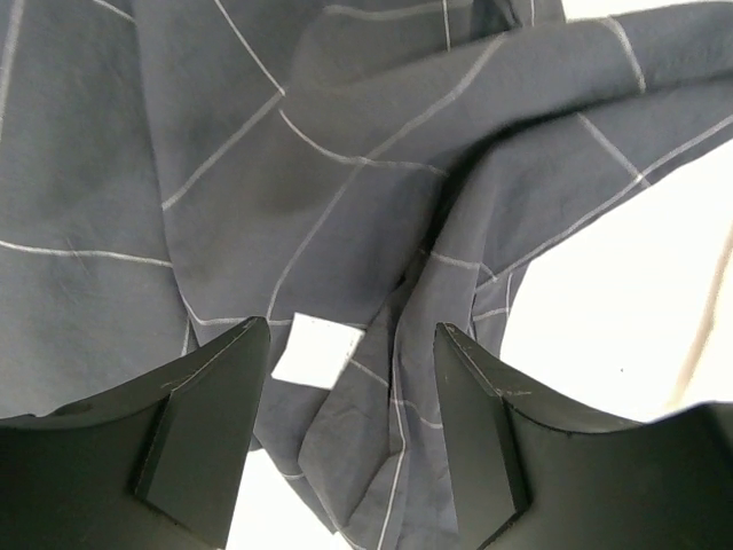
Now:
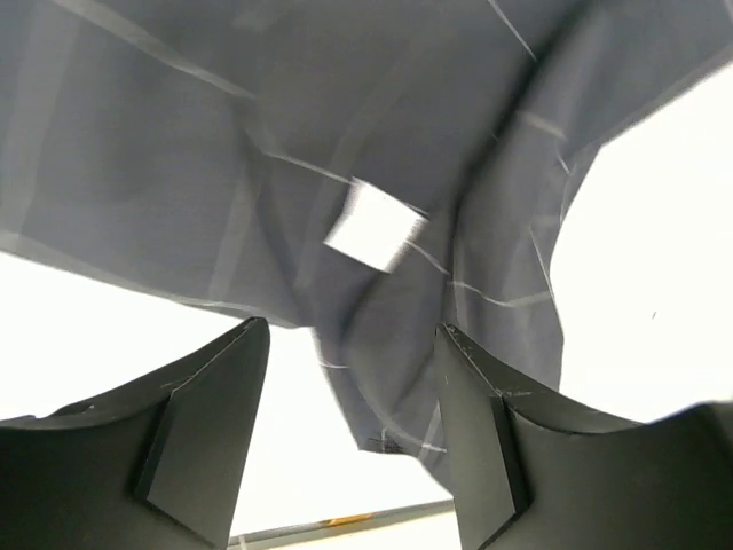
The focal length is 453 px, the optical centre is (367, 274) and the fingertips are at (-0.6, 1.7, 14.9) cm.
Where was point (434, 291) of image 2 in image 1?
[379, 404]
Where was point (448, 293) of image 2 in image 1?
[391, 408]
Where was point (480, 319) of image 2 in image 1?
[418, 436]
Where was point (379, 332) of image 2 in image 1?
[328, 451]
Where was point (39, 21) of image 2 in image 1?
out of view
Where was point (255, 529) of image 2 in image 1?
out of view
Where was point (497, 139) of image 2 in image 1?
[425, 253]
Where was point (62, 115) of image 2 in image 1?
out of view
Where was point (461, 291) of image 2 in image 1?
[400, 409]
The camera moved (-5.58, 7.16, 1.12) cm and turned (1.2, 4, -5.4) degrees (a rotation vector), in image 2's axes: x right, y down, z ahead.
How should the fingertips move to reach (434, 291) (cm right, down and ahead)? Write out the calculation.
Match in image 1: (379, 404)
Lens distortion: small
Corrected for the turn = (379, 404) rotated by (-1.2, -4, 5.4) degrees = (335, 414)
Shift in y = 414 - 291 = 123 px
Pixels from centre = 414 - 274 = 140 px
Depth = (focal length * move down - pixels from centre * move ahead) / shift = (453 * 7.16 - 140 * 1.12) / 123 = (3243.48 - 156.8) / 123 = 3086.68 / 123 = 25.1 cm
Right of the camera = (x - centre x) * depth / focal length = (434 - 367) * 25.1 / 453 = 3.7 cm
Down from the camera = (y - centre y) * depth / focal length = (291 - 274) * 25.1 / 453 = 0.9 cm
Offset = (right, down, depth) - fingertips = (3.7, 0.9, 25.1) - (-0.6, 1.7, 14.9) = (4.3, -0.8, 10.2) cm
Between the fingers? no
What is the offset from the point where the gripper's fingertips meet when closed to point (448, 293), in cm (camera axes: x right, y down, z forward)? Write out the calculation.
Match in image 1: (391, 408)
Lens distortion: small
Corrected for the turn = (391, 408) rotated by (-1.2, -4, 5.4) degrees = (346, 419)
Shift in y = 419 - 293 = 126 px
Pixels from centre = 419 - 274 = 145 px
Depth = (focal length * move down - pixels from centre * move ahead) / shift = (453 * 7.16 - 145 * 1.12) / 126 = (3243.48 - 162.4) / 126 = 3081.08 / 126 = 24.5 cm
Right of the camera = (x - centre x) * depth / focal length = (448 - 367) * 24.5 / 453 = 4.4 cm
Down from the camera = (y - centre y) * depth / focal length = (293 - 274) * 24.5 / 453 = 1.0 cm
Offset = (right, down, depth) - fingertips = (4.4, 1.0, 24.5) - (-0.6, 1.7, 14.9) = (5.0, -0.7, 9.6) cm
Between the fingers? no
